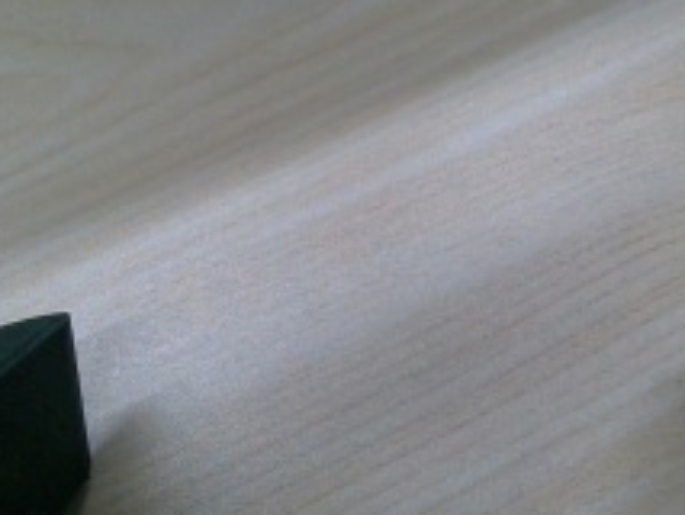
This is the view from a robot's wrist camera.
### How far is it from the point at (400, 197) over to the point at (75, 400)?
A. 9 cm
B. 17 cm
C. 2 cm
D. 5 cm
A

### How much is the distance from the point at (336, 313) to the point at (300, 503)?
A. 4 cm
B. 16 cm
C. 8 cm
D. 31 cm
A

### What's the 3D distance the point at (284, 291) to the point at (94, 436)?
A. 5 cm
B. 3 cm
A

